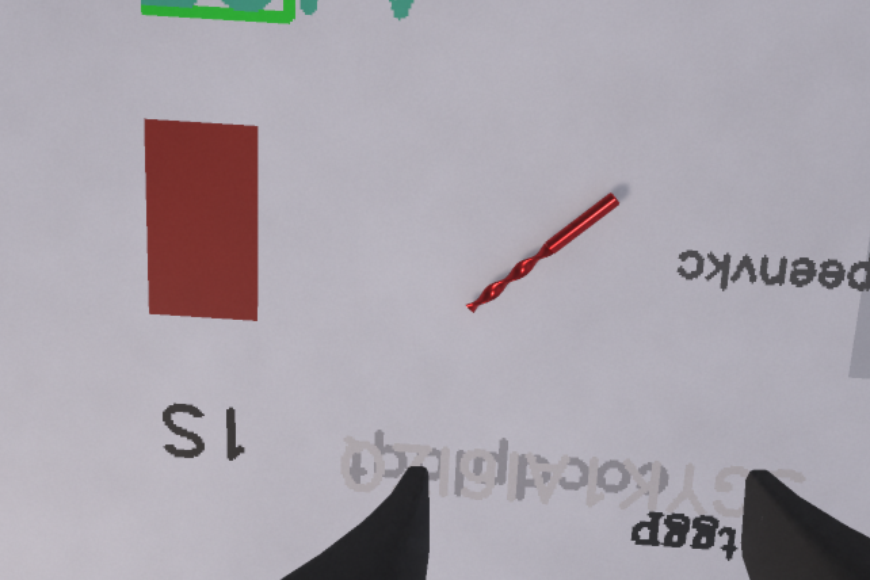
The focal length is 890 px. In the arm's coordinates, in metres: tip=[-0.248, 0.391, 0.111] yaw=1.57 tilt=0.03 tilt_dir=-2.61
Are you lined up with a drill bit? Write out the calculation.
Drill bit: at (549, 248)
Spot straight below the gripper: (549, 245)
Offset right in the picture ≈ 0.000 m
Offset up in the picture ≈ -0.001 m
Picture right, in the arm's axes = (cos(yaw), sin(yaw)) = (cos(1.57), sin(1.57)) = (0.001, 1.000)
Picture up, in the arm's axes = (-sin(yaw), cos(yaw)) = (-1.000, 0.001)
Move = offset right × picture right + offset up × picture up = 0.000 × (0.001, 1.000) + (-0.001) × (-1.000, 0.001) = (0.001, 0.000) m
Goal = tip + move = (-0.248, 0.391) + (0.001, 0.000) = (-0.247, 0.391) m
Distance to move = √(0.001² + 0.000²) = 0.001 m
Lined up (within 0.02 m)? 0.001 < 0.02, so yes
